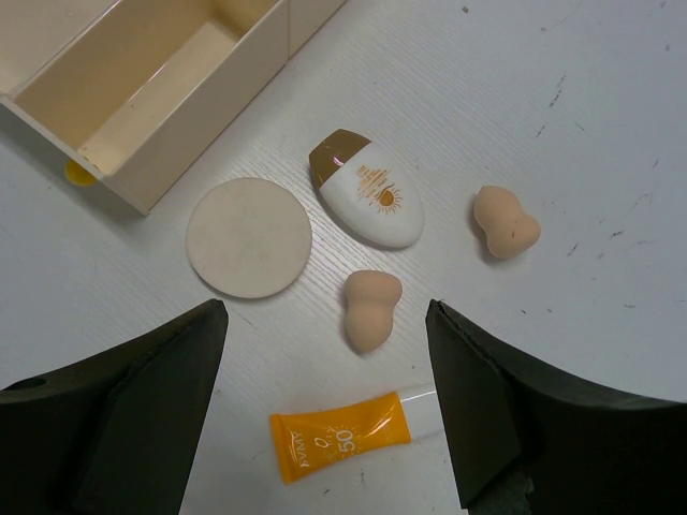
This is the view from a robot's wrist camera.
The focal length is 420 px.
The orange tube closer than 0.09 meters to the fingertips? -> no
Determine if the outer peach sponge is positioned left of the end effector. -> no
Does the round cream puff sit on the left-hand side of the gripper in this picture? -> yes
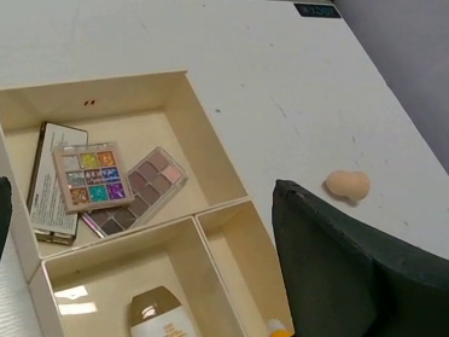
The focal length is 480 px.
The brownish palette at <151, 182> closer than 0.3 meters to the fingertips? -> no
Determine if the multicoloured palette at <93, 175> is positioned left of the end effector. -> yes
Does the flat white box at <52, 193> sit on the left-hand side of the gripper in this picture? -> yes
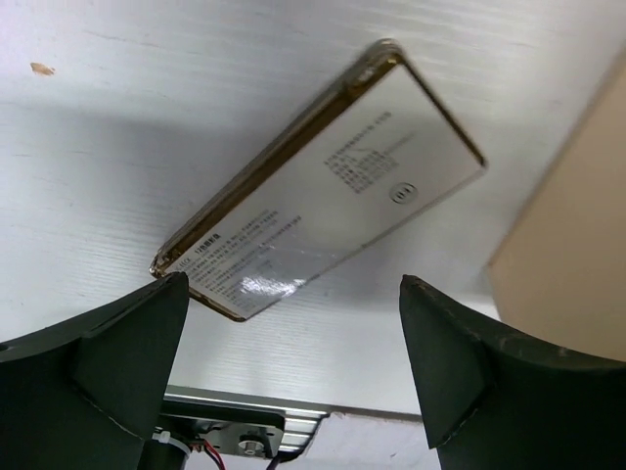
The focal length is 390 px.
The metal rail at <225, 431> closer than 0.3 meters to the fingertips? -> yes
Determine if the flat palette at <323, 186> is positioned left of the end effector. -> no
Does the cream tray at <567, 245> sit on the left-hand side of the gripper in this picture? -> no
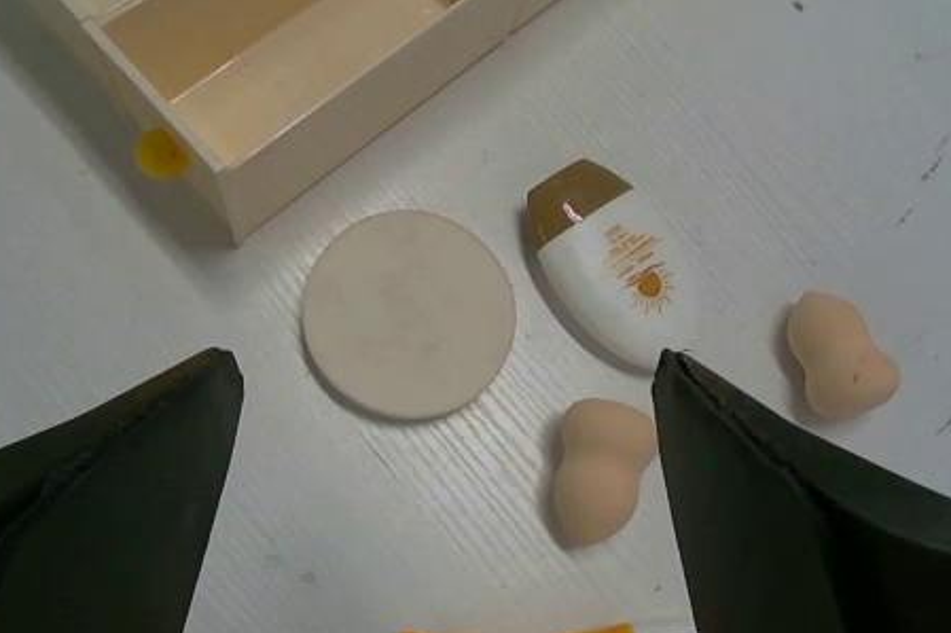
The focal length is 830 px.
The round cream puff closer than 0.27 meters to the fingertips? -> yes
